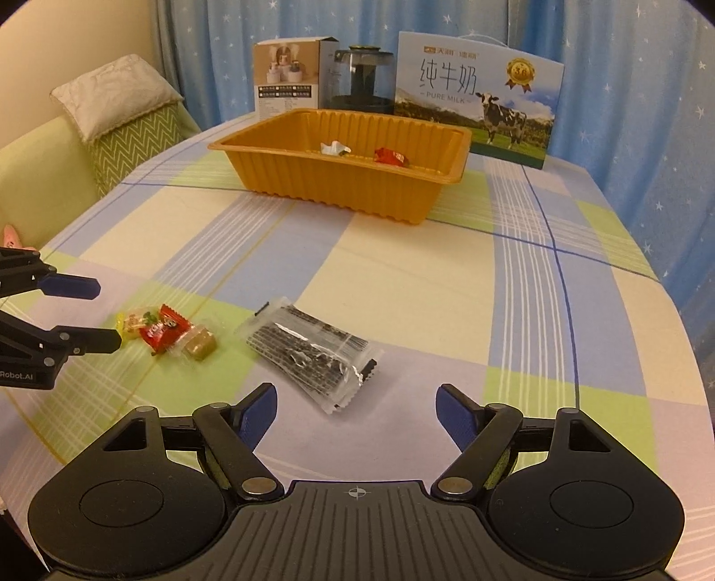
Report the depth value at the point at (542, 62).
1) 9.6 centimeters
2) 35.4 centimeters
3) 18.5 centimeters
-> 2
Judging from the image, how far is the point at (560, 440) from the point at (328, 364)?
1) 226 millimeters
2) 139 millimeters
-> 2
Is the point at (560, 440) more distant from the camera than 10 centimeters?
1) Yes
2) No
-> 2
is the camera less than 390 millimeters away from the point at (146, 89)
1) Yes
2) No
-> 2
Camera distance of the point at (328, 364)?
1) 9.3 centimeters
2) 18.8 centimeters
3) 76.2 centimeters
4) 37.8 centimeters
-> 2
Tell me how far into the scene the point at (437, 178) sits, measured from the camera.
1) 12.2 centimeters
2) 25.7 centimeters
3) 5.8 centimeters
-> 2
